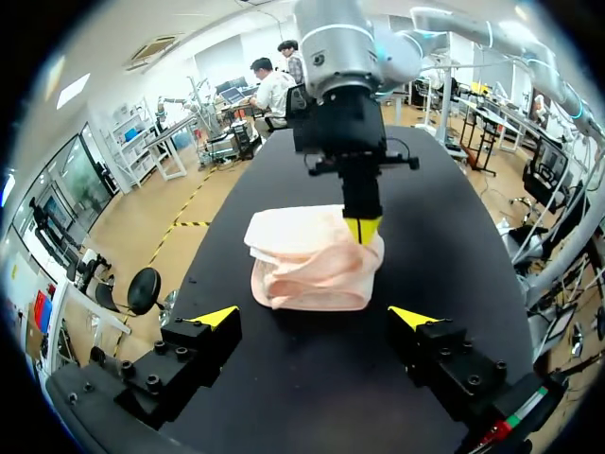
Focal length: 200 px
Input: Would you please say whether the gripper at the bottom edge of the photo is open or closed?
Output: The gripper at the bottom edge is open, with its two fingers wide apart.
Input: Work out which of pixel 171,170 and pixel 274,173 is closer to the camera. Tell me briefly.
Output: Closer: pixel 274,173
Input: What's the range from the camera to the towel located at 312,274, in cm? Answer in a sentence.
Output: It's about 26.1 centimetres away.
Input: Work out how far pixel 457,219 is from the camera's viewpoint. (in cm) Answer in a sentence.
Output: The depth is 35.3 centimetres.
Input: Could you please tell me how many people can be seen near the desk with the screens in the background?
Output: Two people can be seen there.
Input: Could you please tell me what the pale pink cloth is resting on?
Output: The pale pink cloth is resting on a dark tabletop.
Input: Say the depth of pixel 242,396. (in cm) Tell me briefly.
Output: About 20.3 centimetres.
